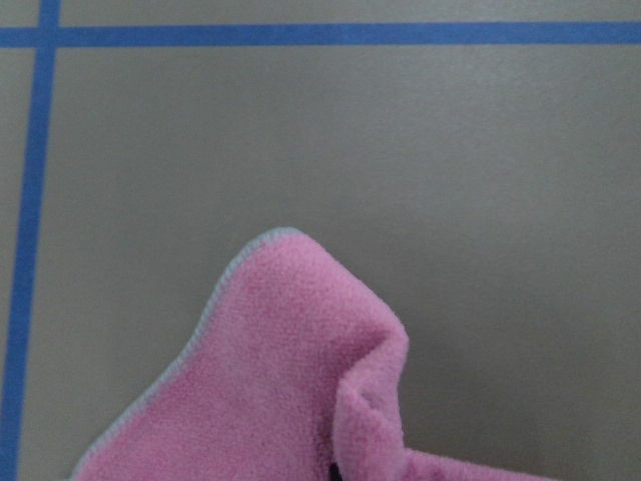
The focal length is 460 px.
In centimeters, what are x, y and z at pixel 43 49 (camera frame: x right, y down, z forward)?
(-12.9, -8.8, 21.4)

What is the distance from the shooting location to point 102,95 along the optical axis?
20.9 centimetres

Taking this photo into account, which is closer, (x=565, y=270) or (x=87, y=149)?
(x=565, y=270)

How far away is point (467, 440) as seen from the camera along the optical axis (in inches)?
7.15

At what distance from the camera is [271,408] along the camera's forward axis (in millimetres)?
174

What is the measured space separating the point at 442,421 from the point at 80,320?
6.14 inches

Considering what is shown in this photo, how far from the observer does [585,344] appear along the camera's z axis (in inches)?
7.19

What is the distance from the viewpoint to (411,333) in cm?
18.8

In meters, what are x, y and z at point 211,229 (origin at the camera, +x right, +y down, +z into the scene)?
(-0.047, -0.004, 0.199)

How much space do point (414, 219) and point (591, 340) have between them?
8.4 centimetres

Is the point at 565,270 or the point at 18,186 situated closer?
the point at 565,270

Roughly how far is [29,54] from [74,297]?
0.115 meters

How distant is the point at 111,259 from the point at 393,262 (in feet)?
0.396

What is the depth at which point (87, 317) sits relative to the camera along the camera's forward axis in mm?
198

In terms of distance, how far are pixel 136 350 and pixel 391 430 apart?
11.2 cm

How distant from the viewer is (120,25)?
0.212 m

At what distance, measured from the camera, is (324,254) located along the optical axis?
0.616ft

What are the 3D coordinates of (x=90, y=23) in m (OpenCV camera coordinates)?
(-0.107, -0.100, 0.214)

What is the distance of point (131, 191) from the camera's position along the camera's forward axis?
203 millimetres

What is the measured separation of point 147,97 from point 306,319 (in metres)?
0.123
